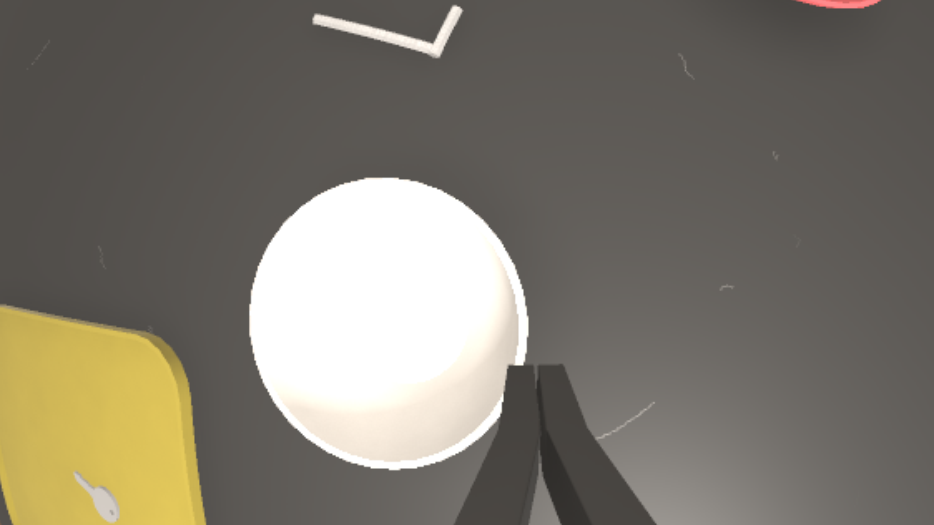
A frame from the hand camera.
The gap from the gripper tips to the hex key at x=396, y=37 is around 180 millimeters.
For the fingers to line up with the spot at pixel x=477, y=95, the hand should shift 18 millimeters left.
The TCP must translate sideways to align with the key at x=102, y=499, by 273 millimeters left.
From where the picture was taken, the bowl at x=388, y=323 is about 211 millimeters away.
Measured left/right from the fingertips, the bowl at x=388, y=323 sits 58 millimeters left.
